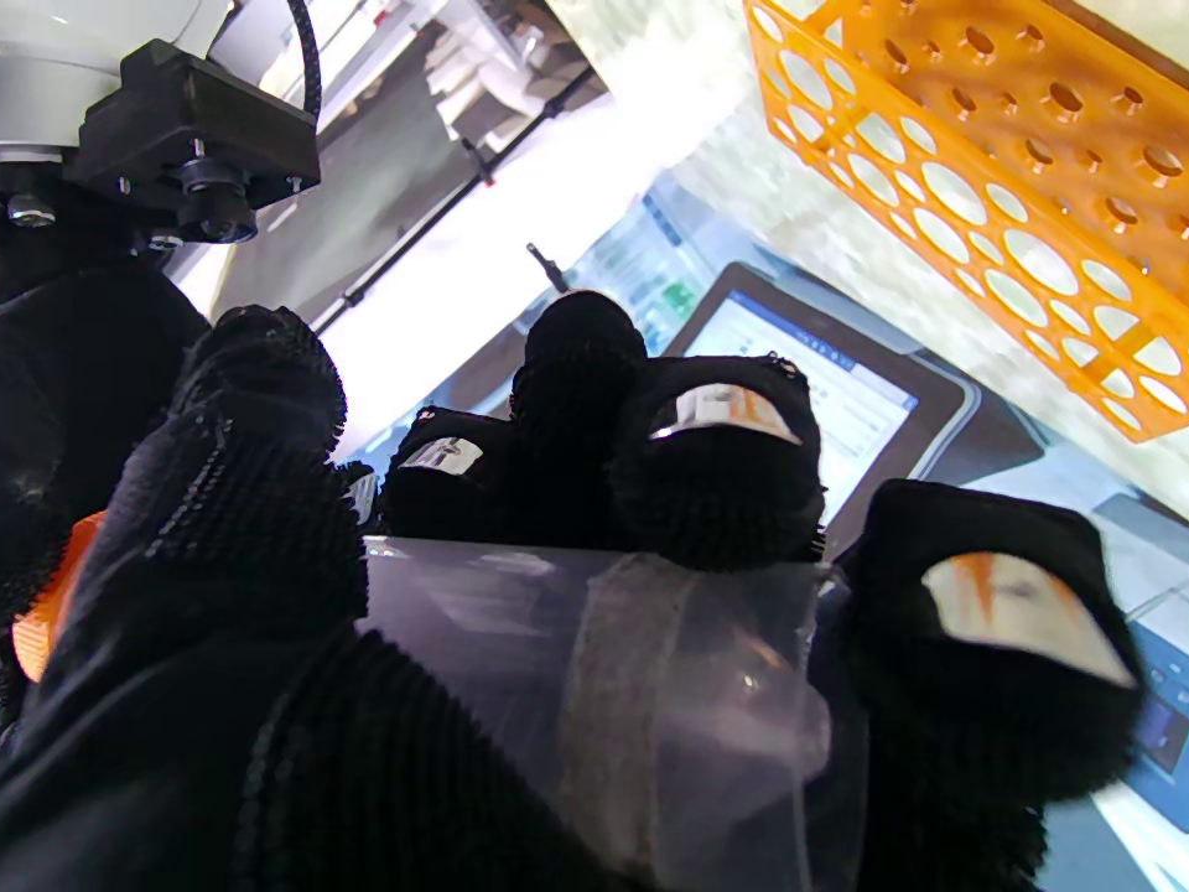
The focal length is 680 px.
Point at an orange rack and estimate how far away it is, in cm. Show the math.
Pixel: (1114, 214)
Edges: (946, 276), (1129, 55)
Span in the image = √((1129 − 946)² + (276 − 55)²) = 287 px
True span ≈ 10.4 cm
Distance from the camera = focal length × true span / span in the image = 680 × 10.4 / 287 = 24.6 cm
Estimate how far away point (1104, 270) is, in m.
0.205
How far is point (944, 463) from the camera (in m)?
0.666
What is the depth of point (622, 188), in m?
1.223
